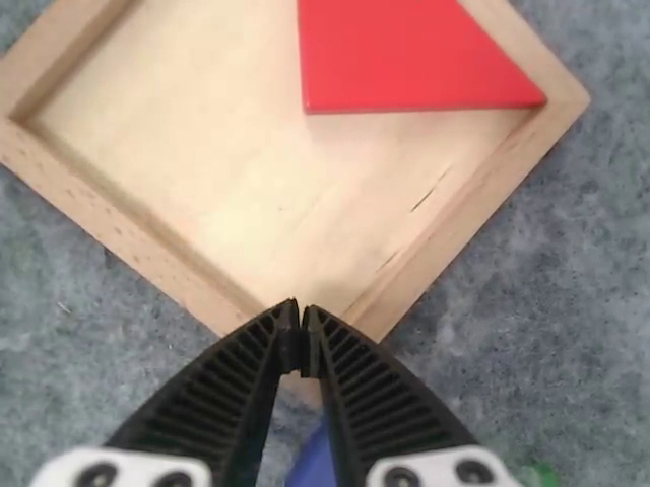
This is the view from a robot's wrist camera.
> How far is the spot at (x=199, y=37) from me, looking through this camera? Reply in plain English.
The depth is 12.5 cm.
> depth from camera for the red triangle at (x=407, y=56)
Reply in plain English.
12.5 cm from the camera.
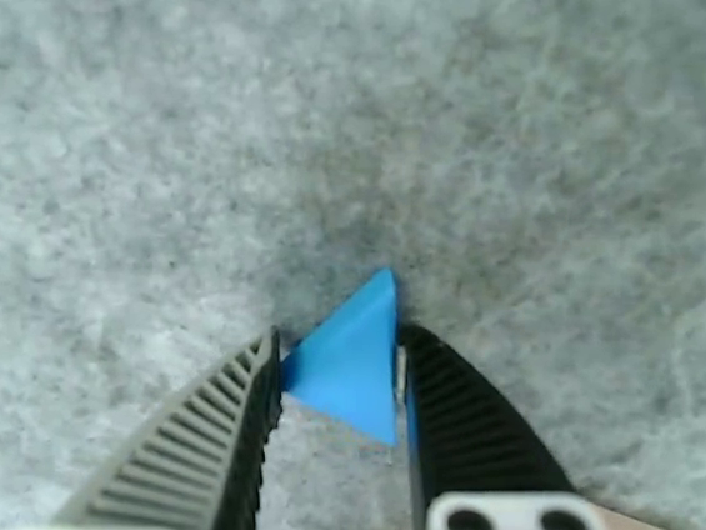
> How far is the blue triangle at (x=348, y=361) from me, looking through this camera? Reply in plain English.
The depth is 11.0 cm.
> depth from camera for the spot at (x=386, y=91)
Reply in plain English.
8.0 cm from the camera.
